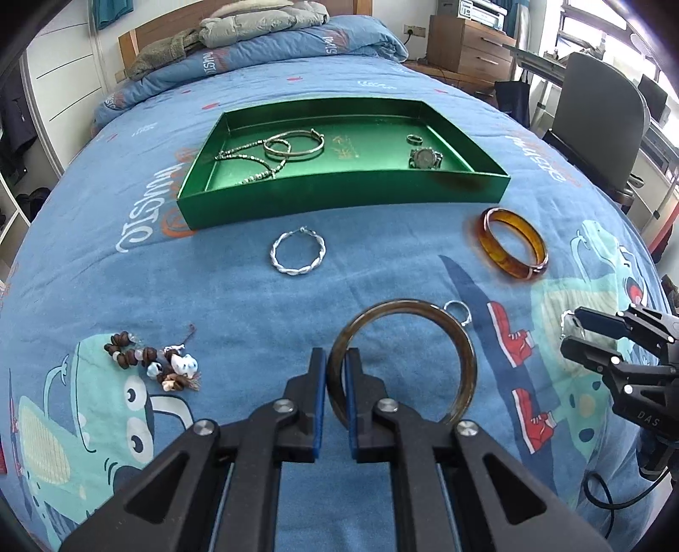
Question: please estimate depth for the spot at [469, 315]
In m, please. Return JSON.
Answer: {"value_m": 0.15}

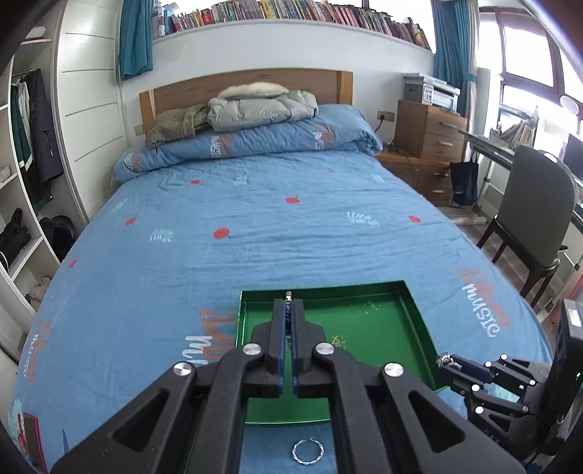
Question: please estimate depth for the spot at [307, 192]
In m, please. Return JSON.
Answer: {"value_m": 0.74}

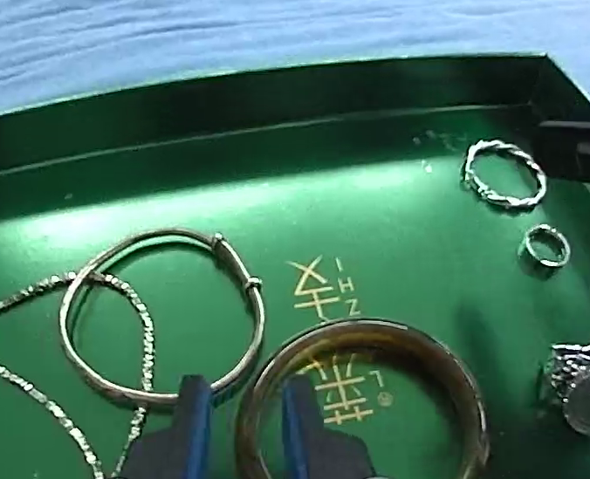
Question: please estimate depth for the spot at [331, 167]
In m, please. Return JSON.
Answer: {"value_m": 0.23}

